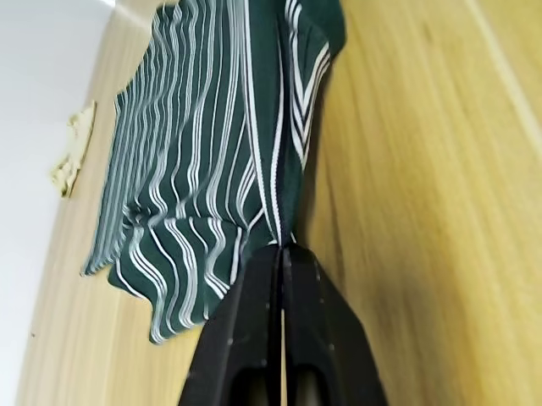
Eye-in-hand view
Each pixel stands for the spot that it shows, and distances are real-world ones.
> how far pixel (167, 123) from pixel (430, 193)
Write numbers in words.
twenty-three centimetres
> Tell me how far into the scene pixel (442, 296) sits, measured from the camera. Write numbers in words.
nine centimetres
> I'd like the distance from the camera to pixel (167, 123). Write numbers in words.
twenty-four centimetres
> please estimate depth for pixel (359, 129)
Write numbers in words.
thirteen centimetres
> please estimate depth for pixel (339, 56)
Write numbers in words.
fourteen centimetres
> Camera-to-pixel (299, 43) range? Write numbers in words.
thirteen centimetres
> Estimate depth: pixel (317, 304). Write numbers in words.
six centimetres
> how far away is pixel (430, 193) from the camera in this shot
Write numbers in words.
ten centimetres
